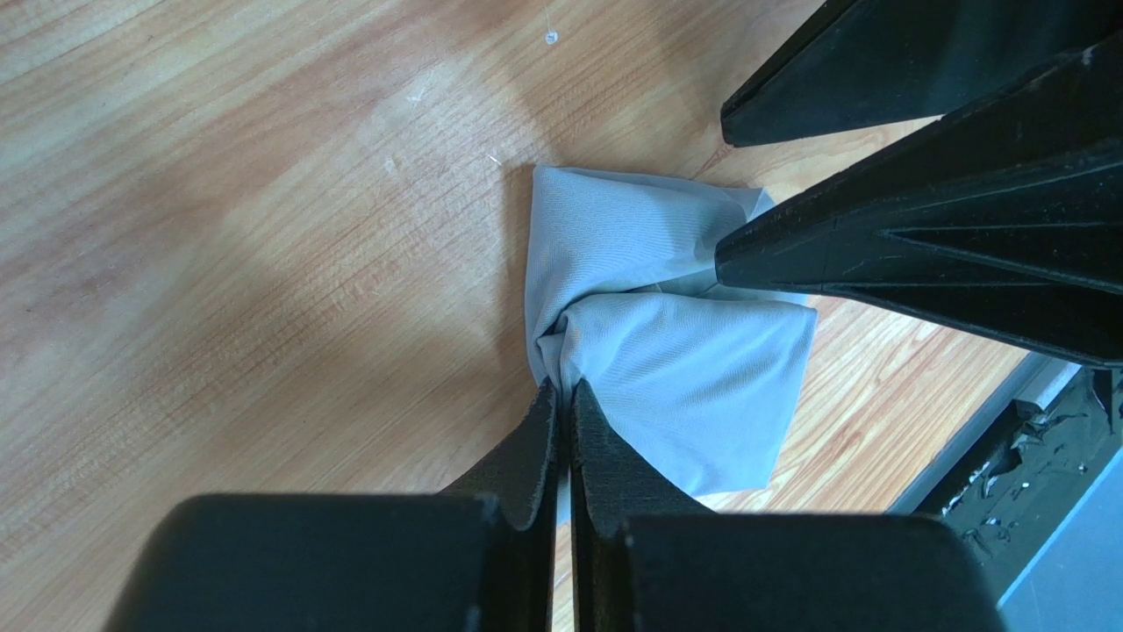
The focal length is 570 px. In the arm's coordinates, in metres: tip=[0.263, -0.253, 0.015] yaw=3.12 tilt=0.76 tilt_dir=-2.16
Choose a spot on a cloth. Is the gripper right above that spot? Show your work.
Cloth: at (666, 336)
Spot straight below the gripper: (553, 383)
Offset right in the image ≈ 0.024 m
Offset up in the image ≈ 0.016 m
Image right, in the arm's axes = (cos(yaw), sin(yaw)) = (cos(3.12), sin(3.12)) = (-1.000, 0.022)
Image up, in the arm's axes = (-sin(yaw), cos(yaw)) = (-0.022, -1.000)
Move = offset right * image right + offset up * image up = 0.024 * (-1.000, 0.022) + 0.016 * (-0.022, -1.000) = (-0.024, -0.015) m
Goal = tip + move = (0.263, -0.253) + (-0.024, -0.015) = (0.239, -0.268) m
Length of the move = sqrt((-0.024)^2 + (-0.015)^2) = 0.028 m
Lined up (within 0.02 m)? 0.028 >= 0.02, so no
